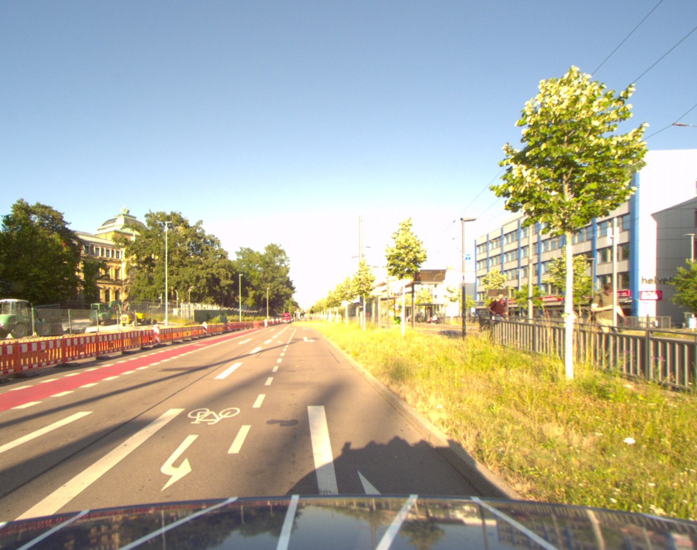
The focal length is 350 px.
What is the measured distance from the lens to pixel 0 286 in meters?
34.3

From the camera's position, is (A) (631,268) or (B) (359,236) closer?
(B) (359,236)

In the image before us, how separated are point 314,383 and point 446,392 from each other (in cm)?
311

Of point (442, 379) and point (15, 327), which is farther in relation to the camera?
point (15, 327)

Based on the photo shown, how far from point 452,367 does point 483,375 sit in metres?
0.73

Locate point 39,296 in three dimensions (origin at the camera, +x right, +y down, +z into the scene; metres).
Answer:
(-36.89, 2.35, 36.55)

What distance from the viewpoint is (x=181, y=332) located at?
2336 cm

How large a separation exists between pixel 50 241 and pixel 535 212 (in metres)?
53.1

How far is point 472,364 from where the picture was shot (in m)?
8.87

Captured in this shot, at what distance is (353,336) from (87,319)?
129 feet

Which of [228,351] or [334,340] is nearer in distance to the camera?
[228,351]

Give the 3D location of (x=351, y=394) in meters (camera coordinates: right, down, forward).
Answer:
(0.02, 2.48, 7.07)

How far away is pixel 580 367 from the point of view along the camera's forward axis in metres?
6.37

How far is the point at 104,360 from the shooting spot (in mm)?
13083

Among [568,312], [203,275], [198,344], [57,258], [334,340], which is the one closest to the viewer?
[568,312]

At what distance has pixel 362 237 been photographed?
100 ft

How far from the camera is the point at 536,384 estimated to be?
277 inches

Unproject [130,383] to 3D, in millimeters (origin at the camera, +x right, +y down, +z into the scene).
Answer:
(-5986, 2944, 8509)

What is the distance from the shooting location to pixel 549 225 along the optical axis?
6312 millimetres

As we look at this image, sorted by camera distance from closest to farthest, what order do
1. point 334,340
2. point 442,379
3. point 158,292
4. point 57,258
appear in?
point 442,379 → point 334,340 → point 57,258 → point 158,292

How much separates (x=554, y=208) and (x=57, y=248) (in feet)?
176

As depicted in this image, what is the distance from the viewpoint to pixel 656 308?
4426 cm

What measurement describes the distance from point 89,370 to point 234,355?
5.38 meters
